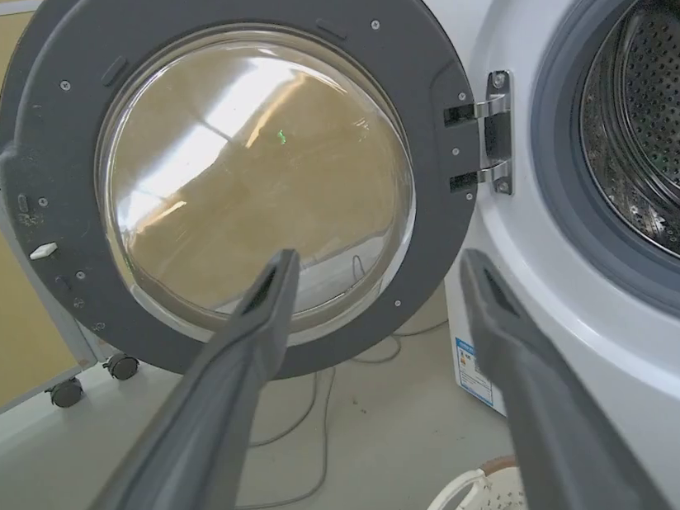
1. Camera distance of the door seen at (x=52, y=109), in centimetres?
It's 34.3 cm away.
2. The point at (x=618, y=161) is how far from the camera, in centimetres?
The point at (x=618, y=161) sits about 65.6 cm away.
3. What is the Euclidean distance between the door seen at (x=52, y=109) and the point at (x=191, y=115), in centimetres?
About 11.5 cm, straight-line.
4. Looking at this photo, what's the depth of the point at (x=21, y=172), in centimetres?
Around 35.9 cm.
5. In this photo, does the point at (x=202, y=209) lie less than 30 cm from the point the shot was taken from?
No
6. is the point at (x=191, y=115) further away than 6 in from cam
Yes
